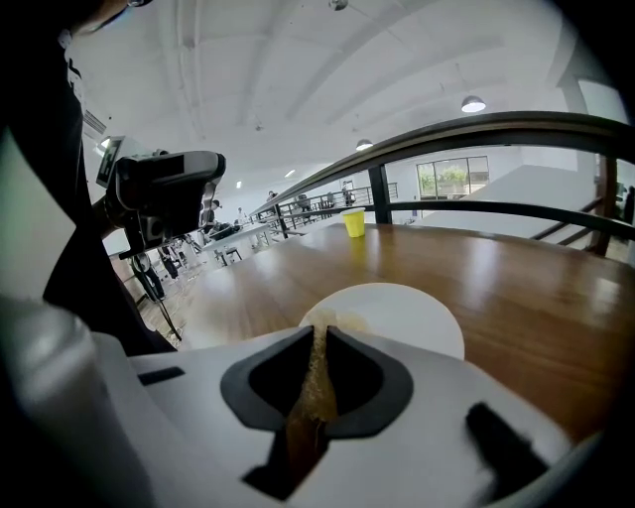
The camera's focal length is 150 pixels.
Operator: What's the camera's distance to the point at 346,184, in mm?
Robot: 5035 mm.
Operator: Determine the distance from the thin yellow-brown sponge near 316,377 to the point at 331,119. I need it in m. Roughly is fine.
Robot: 4.97 m.
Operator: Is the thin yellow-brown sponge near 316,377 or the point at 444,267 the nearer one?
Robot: The thin yellow-brown sponge near 316,377.
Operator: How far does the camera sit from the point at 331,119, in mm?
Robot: 3327 mm.
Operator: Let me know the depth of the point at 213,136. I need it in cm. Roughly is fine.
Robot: 263 cm.
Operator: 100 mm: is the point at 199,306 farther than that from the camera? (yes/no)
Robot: Yes.
